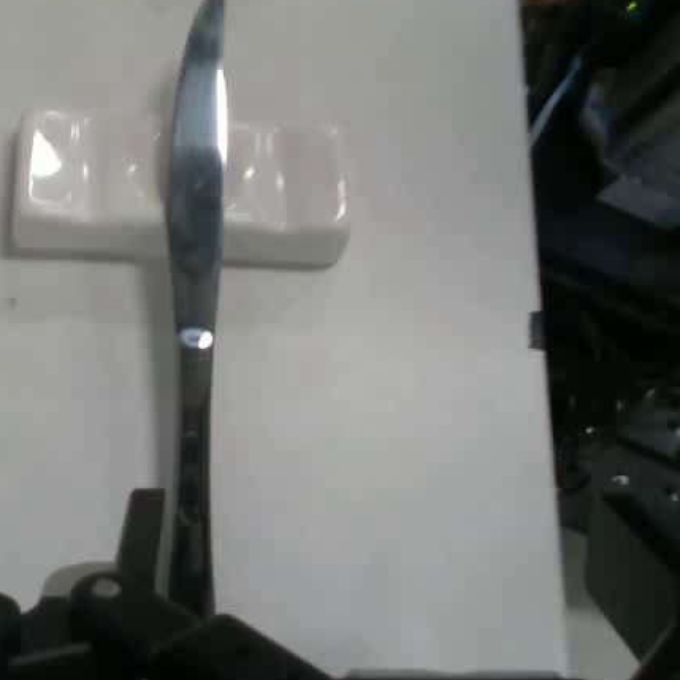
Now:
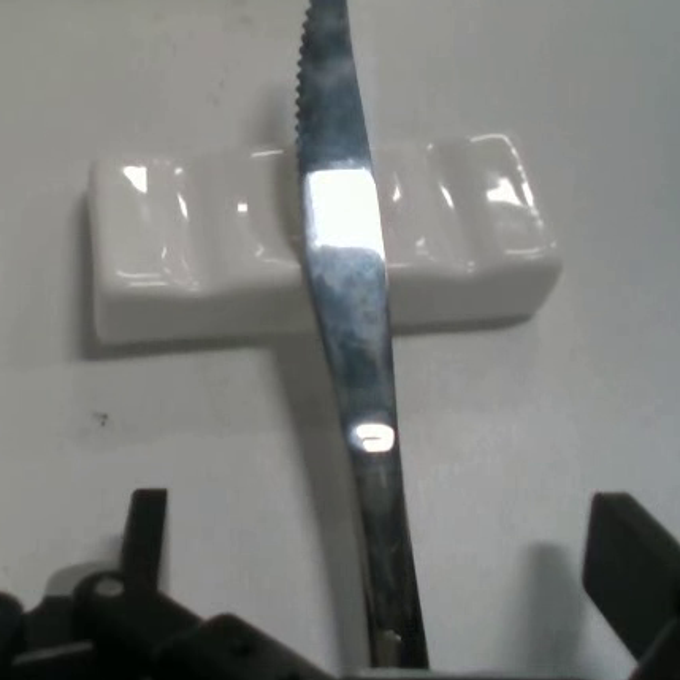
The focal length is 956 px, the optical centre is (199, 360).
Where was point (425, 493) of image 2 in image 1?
[233, 381]
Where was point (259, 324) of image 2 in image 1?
[132, 247]
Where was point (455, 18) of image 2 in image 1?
[319, 26]
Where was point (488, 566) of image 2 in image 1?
[267, 434]
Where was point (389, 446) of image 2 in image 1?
[208, 345]
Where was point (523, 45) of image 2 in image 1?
[366, 56]
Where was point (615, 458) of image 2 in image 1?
[368, 372]
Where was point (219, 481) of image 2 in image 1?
[90, 356]
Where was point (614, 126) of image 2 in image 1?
[420, 129]
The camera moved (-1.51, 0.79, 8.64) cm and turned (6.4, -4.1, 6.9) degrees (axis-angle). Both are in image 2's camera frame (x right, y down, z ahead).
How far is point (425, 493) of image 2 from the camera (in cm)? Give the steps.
Match in image 1: (233, 381)
Lens distortion: small
With the camera's turn undone = (233, 381) rotated by (-6.4, 4.1, -6.9) degrees = (311, 480)
Disparity in x = 311 - 425 = -114 px
Pixels from centre = 311 - 199 = 112 px
Depth = (focal length * move right - pixels from centre * move ahead) / disparity = (956 * (-1.51) - 112 * 8.64) / (-114) = (-1443.56 - 967.68) / (-114) = -2411.24 / (-114) = 21.2 cm
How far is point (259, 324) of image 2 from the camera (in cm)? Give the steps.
Match in image 1: (132, 247)
Lens distortion: small
With the camera's turn undone = (132, 247) rotated by (-6.4, 4.1, -6.9) degrees = (194, 359)
Disparity in x = 194 - 259 = -65 px
Pixels from centre = 194 - 199 = -5 px
Depth = (focal length * move right - pixels from centre * move ahead) / disparity = (956 * (-1.51) - (-5) * 8.64) / (-65) = (-1443.56 - (-43.2)) / (-65) = -1400.36 / (-65) = 21.5 cm
